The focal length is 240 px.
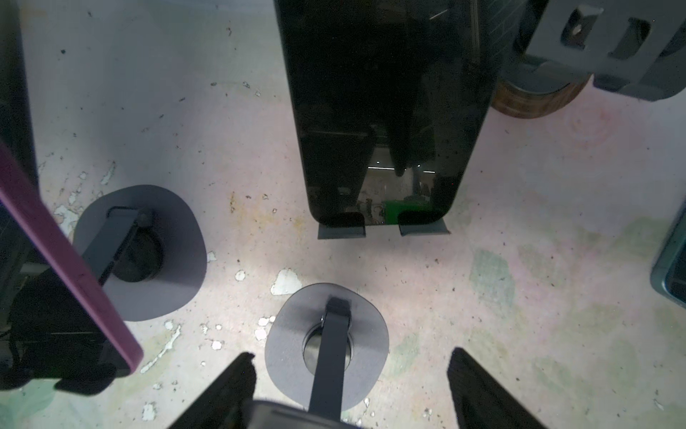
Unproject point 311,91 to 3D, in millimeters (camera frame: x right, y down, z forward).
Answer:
(-12, -41, 81)

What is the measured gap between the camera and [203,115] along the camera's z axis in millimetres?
160

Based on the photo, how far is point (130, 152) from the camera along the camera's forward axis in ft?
0.518

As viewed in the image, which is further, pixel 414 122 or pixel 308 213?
pixel 308 213

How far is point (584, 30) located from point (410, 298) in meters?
0.164

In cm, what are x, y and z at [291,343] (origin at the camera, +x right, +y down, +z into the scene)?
(-4.0, 7.8, 16.9)

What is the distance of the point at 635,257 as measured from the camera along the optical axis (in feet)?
0.590

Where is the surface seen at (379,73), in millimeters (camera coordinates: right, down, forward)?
(10, -45, 78)

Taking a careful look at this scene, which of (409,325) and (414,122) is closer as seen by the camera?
(414,122)

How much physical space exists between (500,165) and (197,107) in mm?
210

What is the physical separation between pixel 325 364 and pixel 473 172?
0.492 feet

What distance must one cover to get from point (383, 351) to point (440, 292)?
0.185ft

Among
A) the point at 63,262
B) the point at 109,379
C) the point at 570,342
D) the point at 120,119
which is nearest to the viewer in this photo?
the point at 63,262

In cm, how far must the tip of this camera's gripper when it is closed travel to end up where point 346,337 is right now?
4.5

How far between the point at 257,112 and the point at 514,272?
8.20 inches

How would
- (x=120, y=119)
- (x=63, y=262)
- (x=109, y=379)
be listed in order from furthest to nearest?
1. (x=120, y=119)
2. (x=109, y=379)
3. (x=63, y=262)

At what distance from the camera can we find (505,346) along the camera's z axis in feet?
0.582

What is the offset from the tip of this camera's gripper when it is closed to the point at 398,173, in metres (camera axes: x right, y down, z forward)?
(0.023, -0.071, 0.012)

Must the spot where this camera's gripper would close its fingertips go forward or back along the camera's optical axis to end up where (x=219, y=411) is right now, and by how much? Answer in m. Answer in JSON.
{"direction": "back", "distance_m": 0.026}

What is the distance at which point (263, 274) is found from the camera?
16.6 centimetres

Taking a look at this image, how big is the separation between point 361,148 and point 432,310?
0.127m

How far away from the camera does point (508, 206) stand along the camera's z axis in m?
0.173

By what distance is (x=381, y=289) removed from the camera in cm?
17.1

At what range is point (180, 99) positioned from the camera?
0.158m

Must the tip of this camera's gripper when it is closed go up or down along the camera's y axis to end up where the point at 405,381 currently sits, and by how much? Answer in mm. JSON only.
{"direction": "down", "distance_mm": 56}

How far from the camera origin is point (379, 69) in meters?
0.077

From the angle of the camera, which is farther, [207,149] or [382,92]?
[207,149]
